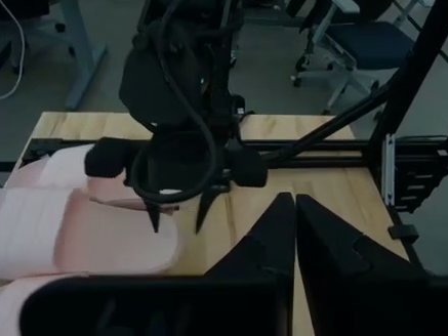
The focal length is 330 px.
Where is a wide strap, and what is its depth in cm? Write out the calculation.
Location: (21, 245)
Opposite edges: (18, 277), (35, 189)
Apparent span = √((35 − 18)² + (277 − 189)²) = 90 px
Physical span ≈ 10.4 cm
Depth = focal length × physical span ÷ apparent span = 330 × 10.4 ÷ 90 = 38.1 cm
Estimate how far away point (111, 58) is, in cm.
258.0
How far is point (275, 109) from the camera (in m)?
2.429
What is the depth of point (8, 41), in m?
2.557
